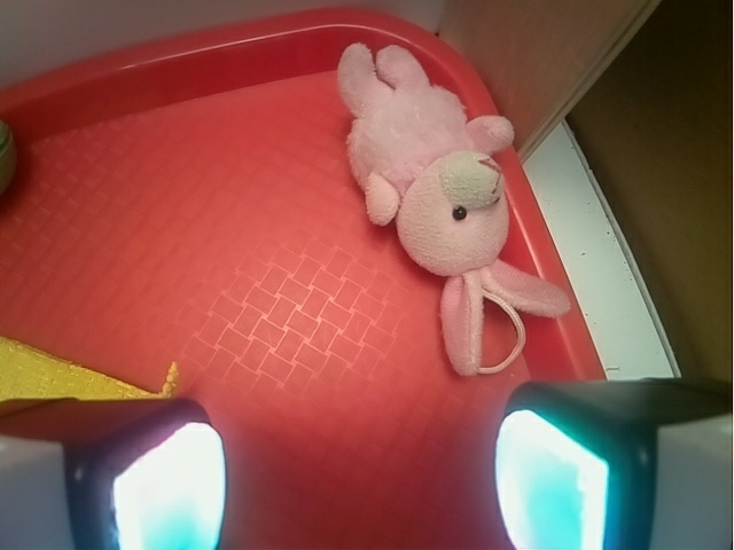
For this image, is pixel (500, 147) less than 260 mm away from the camera?
Yep.
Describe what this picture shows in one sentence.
A pink plush bunny lies along the edge of a red tray with a woven-pattern floor, with a yellow item partly visible at the left and two glowing gripper fingers at the bottom.
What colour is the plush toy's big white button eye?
The plush toy's visible eye is a small black bead, not a big white button.
Give the depth of the pink bunny at pixel (430, 172) relative to the camera.
Approximately 113 mm.
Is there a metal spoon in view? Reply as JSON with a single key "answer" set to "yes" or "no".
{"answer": "no"}
